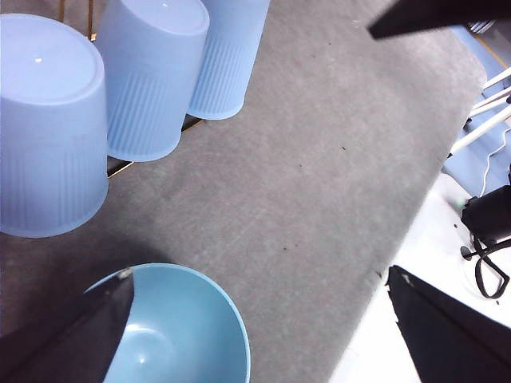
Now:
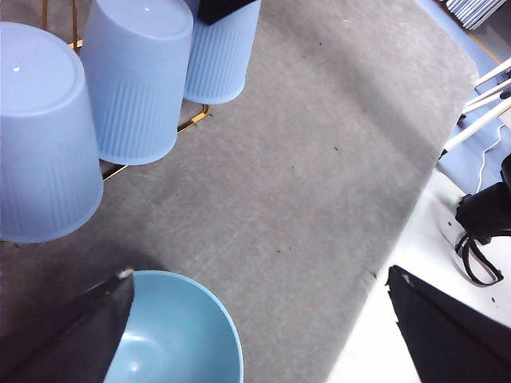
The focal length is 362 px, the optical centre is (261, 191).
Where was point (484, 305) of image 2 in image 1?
[486, 307]
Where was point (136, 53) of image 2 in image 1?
[152, 47]
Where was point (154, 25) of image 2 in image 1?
[170, 20]
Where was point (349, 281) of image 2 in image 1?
[354, 280]
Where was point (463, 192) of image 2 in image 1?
[469, 195]
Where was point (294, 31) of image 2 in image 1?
[303, 30]
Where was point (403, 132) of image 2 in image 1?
[411, 133]
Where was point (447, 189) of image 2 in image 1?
[453, 191]
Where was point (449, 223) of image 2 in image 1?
[455, 225]
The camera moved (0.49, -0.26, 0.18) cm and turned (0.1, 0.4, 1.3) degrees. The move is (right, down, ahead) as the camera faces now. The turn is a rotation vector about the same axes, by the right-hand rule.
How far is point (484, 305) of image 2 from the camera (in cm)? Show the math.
In image 1: (486, 307)
Lens distortion: small
Without the rotation = (486, 307) rotated by (-0.1, -0.4, -1.3) degrees = (485, 302)
Disparity in y = 302 - 305 = -3 px, too small to triangulate
Estimated depth ~ 44.8 cm
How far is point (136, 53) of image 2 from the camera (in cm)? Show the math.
In image 1: (152, 47)
Lens distortion: small
Without the rotation = (152, 47) rotated by (-0.1, -0.4, -1.3) degrees = (146, 50)
Disparity in x = 146 - 136 = 10 px
Pixels from centre = 146 - 261 = -115 px
Depth = (focal length * move right - pixels from centre * move ahead) / disparity = (362 * 0.49 - (-115) * 0.18) / 10 = (177.38 - (-20.7)) / 10 = 198.08 / 10 = 19.8 cm
